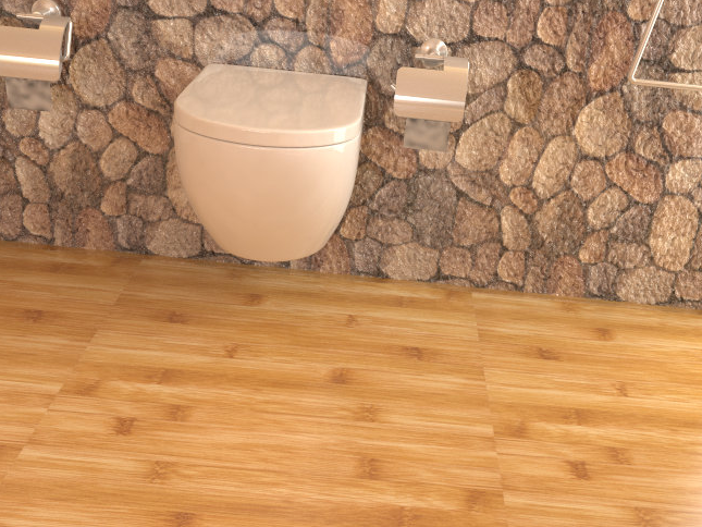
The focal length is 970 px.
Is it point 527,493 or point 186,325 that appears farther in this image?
point 186,325

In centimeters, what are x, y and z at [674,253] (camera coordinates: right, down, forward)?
(80, -3, 236)

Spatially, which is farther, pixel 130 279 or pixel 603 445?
pixel 130 279

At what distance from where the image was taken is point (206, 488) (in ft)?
5.28

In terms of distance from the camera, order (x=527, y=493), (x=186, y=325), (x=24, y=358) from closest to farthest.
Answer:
(x=527, y=493) → (x=24, y=358) → (x=186, y=325)

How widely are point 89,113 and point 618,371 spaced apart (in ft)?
4.45

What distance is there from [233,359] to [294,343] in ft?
0.50

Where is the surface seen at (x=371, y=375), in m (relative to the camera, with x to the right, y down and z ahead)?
(0.04, 0.23, 2.00)

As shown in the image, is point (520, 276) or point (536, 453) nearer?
point (536, 453)

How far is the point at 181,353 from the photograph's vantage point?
202 centimetres

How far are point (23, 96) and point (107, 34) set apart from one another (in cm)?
24

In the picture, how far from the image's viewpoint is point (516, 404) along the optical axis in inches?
76.5

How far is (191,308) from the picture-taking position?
2.21 metres

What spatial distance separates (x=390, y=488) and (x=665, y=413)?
2.17 feet

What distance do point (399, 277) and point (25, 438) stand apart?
1041mm

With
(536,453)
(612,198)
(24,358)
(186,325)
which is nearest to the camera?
(536,453)

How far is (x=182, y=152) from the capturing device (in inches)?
73.7

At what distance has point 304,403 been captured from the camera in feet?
6.17

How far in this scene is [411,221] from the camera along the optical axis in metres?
2.36

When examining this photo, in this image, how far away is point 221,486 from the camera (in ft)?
5.31

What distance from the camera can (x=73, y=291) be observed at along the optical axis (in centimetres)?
224

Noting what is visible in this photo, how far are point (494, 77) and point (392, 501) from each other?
1.05 m

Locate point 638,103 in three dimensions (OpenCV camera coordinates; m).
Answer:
(0.66, -0.37, 2.22)
